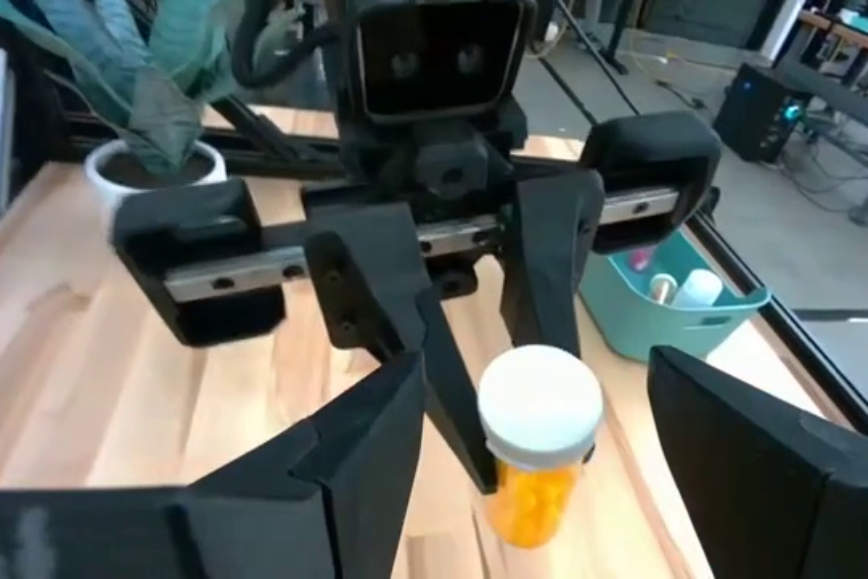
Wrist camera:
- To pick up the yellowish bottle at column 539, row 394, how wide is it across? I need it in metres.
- 0.020 metres.
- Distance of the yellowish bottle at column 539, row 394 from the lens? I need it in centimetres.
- 10.6 centimetres.
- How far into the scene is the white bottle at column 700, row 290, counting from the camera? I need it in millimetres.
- 473 millimetres.
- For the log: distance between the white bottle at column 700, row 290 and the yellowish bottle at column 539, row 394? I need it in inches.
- 16.0 inches.
